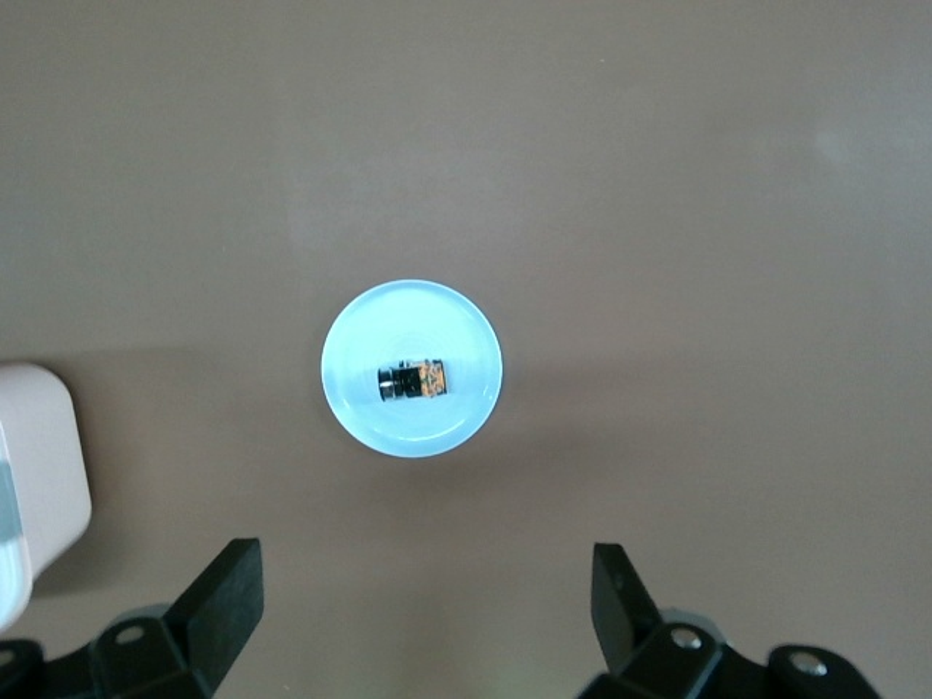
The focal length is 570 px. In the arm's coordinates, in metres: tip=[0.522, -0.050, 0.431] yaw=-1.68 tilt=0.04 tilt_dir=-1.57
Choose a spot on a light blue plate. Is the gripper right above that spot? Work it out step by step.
Light blue plate: at (409, 319)
Going straight down, the gripper lands at: (440, 366)
Offset right in the image ≈ -0.031 m
Offset up in the image ≈ 0.046 m
Image right, in the arm's axes = (cos(yaw), sin(yaw)) = (cos(-1.68), sin(-1.68)) = (-0.109, -0.994)
Image up, in the arm's axes = (-sin(yaw), cos(yaw)) = (0.994, -0.109)
Move = offset right · image right + offset up · image up = -0.031 · (-0.109, -0.994) + 0.046 · (0.994, -0.109) = (0.049, 0.026) m
Target = tip + move = (0.522, -0.050) + (0.049, 0.026) = (0.571, -0.024) m
Distance to move = √(0.049² + 0.026²) = 0.055 m
Lined up (within 0.02 m)? 0.055 ≥ 0.02, so no
